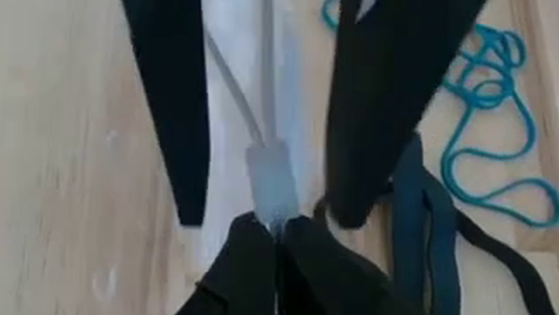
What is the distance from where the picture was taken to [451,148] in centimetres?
31.4

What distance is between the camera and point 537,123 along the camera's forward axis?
338 mm

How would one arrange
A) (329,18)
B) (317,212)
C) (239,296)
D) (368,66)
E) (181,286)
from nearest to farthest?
(239,296) → (368,66) → (181,286) → (317,212) → (329,18)

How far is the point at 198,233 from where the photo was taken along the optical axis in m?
0.256

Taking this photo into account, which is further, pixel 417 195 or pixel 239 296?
pixel 417 195

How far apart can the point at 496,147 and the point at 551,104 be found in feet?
0.173

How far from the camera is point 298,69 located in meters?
0.299

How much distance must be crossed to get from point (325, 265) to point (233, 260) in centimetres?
1.4

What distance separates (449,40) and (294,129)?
20.1cm

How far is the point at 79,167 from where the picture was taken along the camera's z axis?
0.247m

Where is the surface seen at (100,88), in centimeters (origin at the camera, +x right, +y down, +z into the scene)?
(-8.6, -3.3, 26.1)

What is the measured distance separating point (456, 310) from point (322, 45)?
0.151m

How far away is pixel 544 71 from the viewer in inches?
13.85

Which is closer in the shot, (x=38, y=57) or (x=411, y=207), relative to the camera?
(x=38, y=57)

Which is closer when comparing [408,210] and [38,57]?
[38,57]

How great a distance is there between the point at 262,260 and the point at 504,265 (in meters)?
0.251

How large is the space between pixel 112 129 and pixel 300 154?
3.68 inches

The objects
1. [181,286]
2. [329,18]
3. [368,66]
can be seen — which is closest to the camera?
[368,66]

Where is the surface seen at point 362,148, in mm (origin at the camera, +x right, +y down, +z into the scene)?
(14, -1, 95)

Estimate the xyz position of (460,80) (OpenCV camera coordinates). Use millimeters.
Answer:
(101, -44, 327)

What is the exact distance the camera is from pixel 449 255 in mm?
280

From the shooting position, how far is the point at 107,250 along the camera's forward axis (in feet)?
0.789

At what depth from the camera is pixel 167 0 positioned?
79mm
